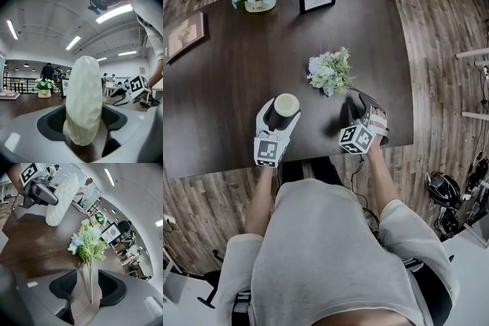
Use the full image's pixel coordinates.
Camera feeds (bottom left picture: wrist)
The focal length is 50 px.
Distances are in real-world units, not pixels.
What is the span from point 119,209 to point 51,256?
4106 mm

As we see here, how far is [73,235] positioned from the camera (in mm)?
228

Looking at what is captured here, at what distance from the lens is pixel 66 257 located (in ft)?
0.48

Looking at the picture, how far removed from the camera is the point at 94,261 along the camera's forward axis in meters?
0.22

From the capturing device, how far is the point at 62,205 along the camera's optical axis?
4.83 inches

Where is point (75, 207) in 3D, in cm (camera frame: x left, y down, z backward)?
(9.0, -48.9, -56.1)

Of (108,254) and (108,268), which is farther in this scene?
(108,254)

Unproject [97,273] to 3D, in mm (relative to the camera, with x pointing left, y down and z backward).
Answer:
(-65, 126, -179)

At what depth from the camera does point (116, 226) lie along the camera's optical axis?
1.180 feet

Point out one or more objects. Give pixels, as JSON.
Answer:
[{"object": "thin green stem", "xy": [89, 268]}]

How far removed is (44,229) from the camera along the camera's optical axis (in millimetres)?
153

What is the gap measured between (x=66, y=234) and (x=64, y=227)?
0.140 ft

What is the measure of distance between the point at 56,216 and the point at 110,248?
56.4 centimetres

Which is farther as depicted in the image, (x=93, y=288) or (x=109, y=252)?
(x=109, y=252)

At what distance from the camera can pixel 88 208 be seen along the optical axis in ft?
12.40

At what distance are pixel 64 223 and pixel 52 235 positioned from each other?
10.9cm

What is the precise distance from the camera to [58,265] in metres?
0.12

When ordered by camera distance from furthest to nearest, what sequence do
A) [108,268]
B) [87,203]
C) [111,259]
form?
[87,203]
[111,259]
[108,268]
